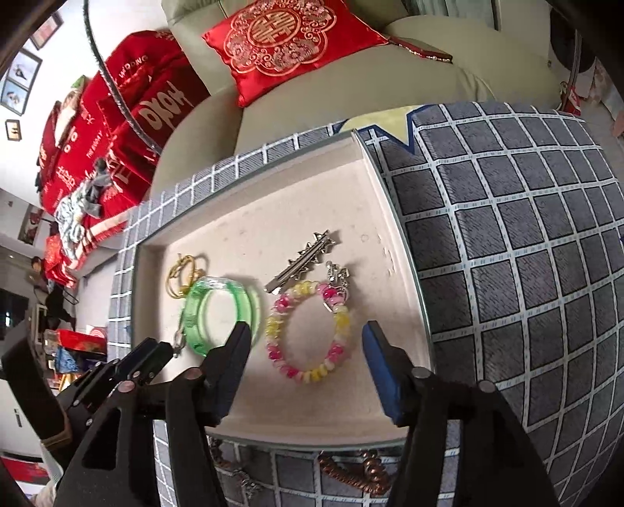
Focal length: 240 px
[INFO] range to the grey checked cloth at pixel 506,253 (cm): 12
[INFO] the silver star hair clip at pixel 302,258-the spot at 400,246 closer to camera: spot at 400,246
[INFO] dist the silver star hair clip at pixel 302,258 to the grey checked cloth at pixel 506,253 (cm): 15
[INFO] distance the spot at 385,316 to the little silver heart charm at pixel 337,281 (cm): 4
